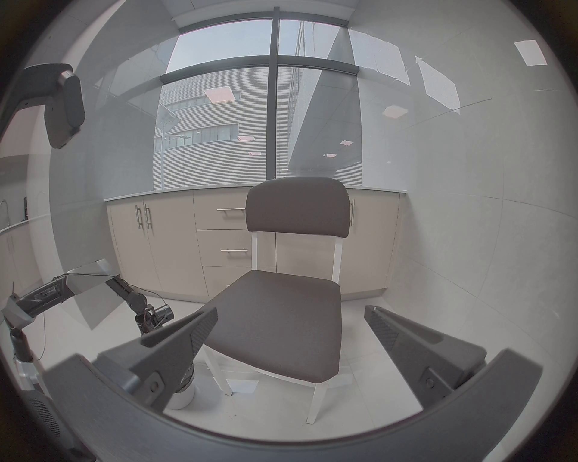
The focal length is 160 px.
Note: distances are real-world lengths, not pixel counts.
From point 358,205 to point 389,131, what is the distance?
64.7 centimetres

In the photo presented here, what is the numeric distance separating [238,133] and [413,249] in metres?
1.50

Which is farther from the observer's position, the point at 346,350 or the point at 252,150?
the point at 252,150

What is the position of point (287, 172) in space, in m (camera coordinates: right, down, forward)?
(-0.011, -0.480, 1.229)

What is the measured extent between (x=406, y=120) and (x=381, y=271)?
981mm

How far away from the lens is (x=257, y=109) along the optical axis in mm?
1062

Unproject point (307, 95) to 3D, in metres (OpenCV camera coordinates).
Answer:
(0.164, -1.164, 1.067)

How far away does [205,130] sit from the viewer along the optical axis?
1.09 m

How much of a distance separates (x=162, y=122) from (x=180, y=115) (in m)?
0.22

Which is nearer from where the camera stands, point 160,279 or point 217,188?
point 217,188

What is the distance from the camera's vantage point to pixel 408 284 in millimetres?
775

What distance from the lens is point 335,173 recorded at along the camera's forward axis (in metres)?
1.29

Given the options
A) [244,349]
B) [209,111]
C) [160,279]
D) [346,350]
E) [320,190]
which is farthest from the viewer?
[209,111]

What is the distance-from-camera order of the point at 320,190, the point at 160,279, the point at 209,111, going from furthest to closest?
the point at 209,111, the point at 160,279, the point at 320,190

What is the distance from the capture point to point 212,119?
1.06 m

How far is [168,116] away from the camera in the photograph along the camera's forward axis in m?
1.01

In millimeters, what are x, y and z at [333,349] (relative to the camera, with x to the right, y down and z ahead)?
(89, 231, 253)

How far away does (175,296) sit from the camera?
94.8 centimetres

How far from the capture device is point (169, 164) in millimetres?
1134

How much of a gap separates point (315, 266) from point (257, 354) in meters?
0.67

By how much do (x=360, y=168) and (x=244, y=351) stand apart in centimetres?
153.4

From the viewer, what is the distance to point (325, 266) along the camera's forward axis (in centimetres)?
88.7
